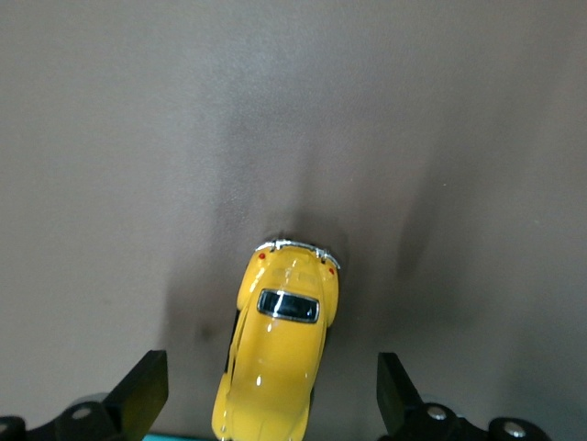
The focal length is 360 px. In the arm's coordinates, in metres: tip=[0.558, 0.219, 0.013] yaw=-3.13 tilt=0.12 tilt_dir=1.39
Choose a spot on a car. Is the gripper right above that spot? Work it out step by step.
Car: at (280, 345)
Spot straight below the gripper: (274, 359)
Gap right in the image ~ 0.005 m
Gap up in the image ~ 0.020 m
Image right, in the arm's axes = (cos(yaw), sin(yaw)) = (cos(-3.13), sin(-3.13)) = (-1.000, -0.012)
Image up, in the arm's axes = (-sin(yaw), cos(yaw)) = (0.012, -1.000)
Move = gap right * image right + gap up * image up = 0.005 * (-1.000, -0.012) + 0.020 * (0.012, -1.000) = (-0.005, -0.020) m
New position = tip + move = (0.558, 0.219) + (-0.005, -0.020) = (0.553, 0.199) m
Distance to move = sqrt((-0.005)**2 + (-0.020)**2) = 0.021 m
Lined up (within 0.02 m)? 0.021 >= 0.02, so no
